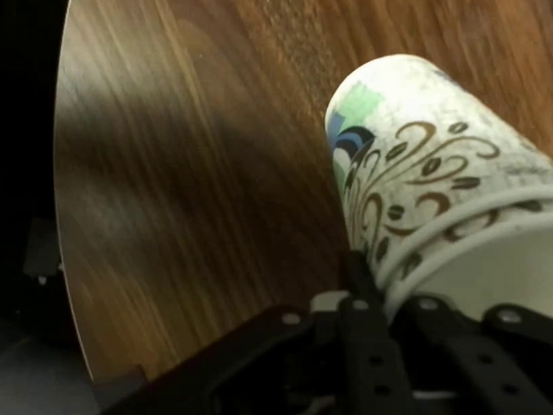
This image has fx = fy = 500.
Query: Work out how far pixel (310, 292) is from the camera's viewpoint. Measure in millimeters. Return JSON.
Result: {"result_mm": 277}
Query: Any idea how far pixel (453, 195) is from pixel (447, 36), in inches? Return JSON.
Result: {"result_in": 7.3}
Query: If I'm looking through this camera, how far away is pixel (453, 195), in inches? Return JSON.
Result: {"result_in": 5.2}
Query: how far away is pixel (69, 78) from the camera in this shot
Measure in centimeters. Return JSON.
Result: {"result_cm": 24.8}
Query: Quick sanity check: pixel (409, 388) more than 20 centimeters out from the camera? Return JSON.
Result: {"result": false}
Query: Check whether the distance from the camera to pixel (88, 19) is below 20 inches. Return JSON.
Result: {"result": true}
